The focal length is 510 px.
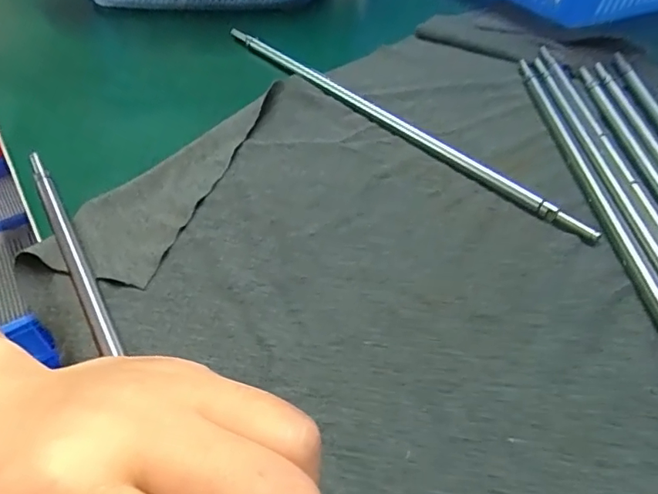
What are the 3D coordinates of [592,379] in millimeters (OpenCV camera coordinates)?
(89, 44, 169)

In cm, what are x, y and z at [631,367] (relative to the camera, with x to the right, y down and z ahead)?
(10.3, 4.1, 17.1)

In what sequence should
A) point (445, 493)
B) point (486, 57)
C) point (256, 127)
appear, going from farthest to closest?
point (486, 57) > point (256, 127) > point (445, 493)

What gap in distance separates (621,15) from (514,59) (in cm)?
10.2

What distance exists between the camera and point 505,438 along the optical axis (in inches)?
6.16

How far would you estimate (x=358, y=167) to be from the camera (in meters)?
0.259

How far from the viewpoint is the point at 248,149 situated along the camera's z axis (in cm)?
26.9

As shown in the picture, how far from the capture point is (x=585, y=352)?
17.6 centimetres

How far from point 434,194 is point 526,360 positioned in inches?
3.77

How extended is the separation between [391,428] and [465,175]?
0.454 feet

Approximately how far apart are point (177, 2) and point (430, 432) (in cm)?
37.1

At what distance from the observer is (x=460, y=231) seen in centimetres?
22.2

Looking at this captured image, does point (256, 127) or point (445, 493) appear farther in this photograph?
point (256, 127)

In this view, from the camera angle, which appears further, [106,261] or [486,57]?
[486,57]

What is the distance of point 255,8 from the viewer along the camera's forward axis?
1.305ft

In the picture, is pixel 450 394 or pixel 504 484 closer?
pixel 504 484

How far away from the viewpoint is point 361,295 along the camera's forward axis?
0.653 ft

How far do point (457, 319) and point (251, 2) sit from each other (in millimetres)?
315

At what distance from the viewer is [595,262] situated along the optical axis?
207 mm

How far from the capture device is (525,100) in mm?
301

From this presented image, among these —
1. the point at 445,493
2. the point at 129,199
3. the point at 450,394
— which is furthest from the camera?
the point at 129,199

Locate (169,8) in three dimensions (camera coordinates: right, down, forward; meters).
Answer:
(-0.125, -0.186, 0.401)

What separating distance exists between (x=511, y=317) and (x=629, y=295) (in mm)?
48
